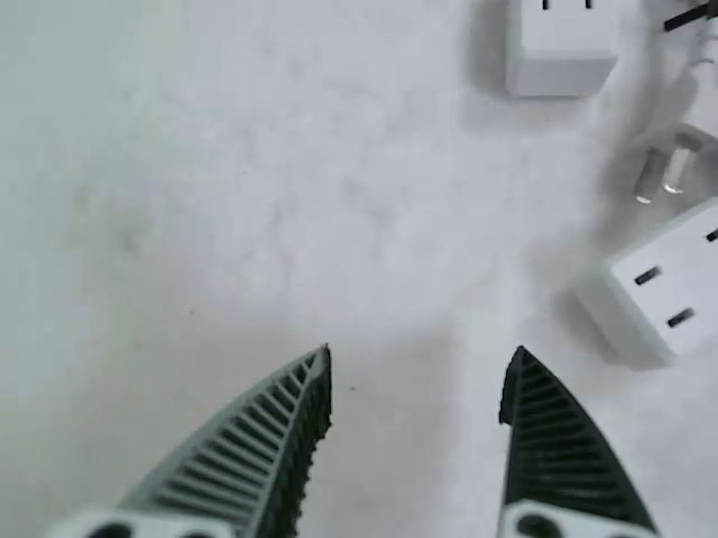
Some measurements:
How far are the socket at 656,297 and the spot at 466,147 from each other, in metres? No need to be exact. Answer in a sentence.
A straight line from the socket at 656,297 to the spot at 466,147 would be 0.07 m long.
How far from the camera would you say the spot at 644,377 is, in metres? No need to be exact. Answer in a sentence.
The distance from the camera to the spot at 644,377 comes out to 0.13 m.
The spot at 466,147 is how far from the camera, in metres? No need to be exact. Answer in a sentence.
The spot at 466,147 lies at roughly 0.16 m from the camera.
Does the socket at 656,297 lie beyond 0.06 m of the camera?
yep
